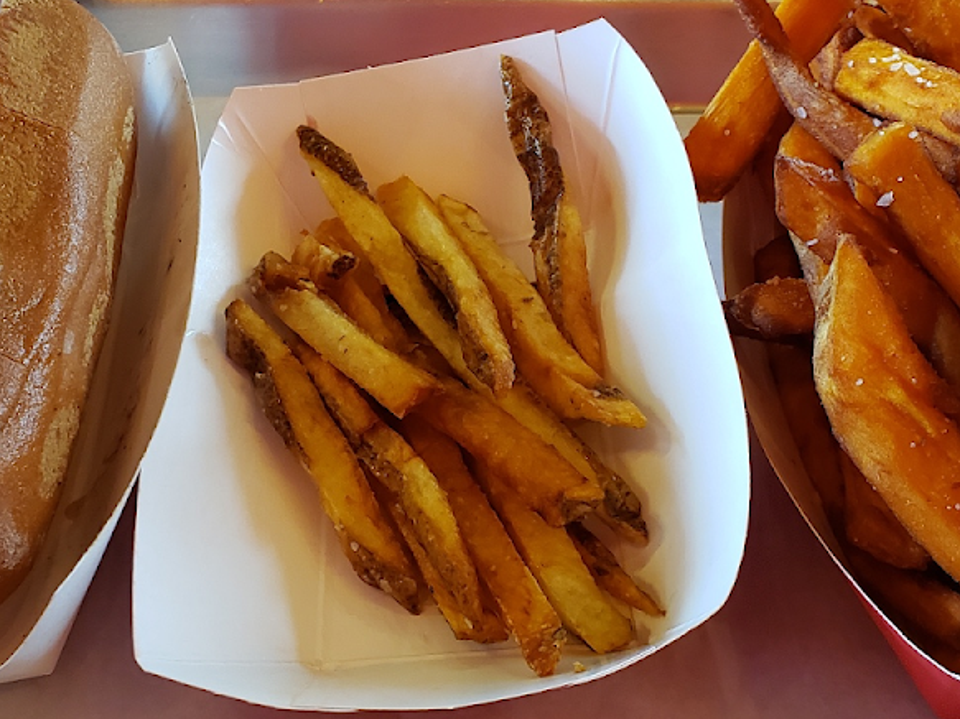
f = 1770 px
Q1. How far away does the golden brown fry seen at <927, 459> sit from the point where this was shot, in cm? Reply in plain English.
A1. The golden brown fry seen at <927, 459> appears at a camera distance of 33.7 cm.

Q2. What distance is the pile of sweet potato fries seen at <452, 402> from the camera at, in cm? Reply in plain English.
A2. The range from the camera to the pile of sweet potato fries seen at <452, 402> is 38.8 cm.

